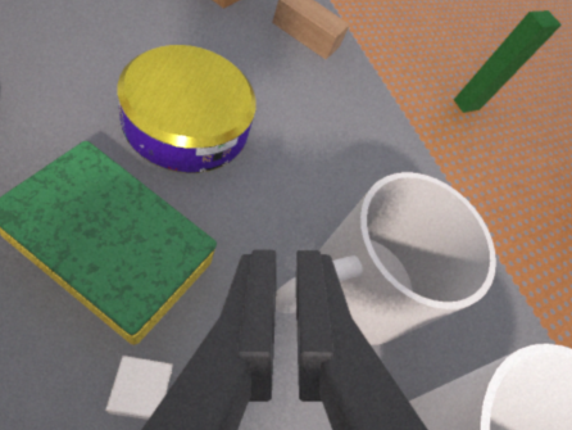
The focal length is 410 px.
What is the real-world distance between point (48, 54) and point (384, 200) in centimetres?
24.6

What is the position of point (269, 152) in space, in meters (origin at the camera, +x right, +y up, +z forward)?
(-0.011, 0.045, 0.293)

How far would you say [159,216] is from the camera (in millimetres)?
217

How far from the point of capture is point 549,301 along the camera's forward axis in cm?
146.3

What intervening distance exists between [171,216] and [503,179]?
177.9 cm

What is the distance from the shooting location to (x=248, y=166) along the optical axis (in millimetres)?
282

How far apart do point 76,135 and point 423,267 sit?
23.2 cm

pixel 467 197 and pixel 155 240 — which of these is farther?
pixel 467 197

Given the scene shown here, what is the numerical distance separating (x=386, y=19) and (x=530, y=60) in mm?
857

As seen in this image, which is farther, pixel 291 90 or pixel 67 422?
pixel 291 90

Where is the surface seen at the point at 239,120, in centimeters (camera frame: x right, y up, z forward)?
(-2.9, 5.9, 25.4)

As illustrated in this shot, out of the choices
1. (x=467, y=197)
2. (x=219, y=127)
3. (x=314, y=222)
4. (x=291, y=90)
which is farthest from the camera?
(x=467, y=197)

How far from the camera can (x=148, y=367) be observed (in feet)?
0.613

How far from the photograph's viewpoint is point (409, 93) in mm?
1810

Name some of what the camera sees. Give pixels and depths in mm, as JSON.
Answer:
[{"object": "block", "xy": [309, 23], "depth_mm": 342}, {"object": "cube", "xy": [139, 388], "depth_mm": 182}, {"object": "can", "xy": [185, 108], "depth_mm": 247}, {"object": "mug", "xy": [413, 250], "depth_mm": 259}, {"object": "sponge", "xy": [104, 239], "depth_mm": 203}]

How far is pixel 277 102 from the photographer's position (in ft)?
1.044

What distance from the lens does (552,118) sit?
6.604ft

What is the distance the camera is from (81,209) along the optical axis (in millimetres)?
207
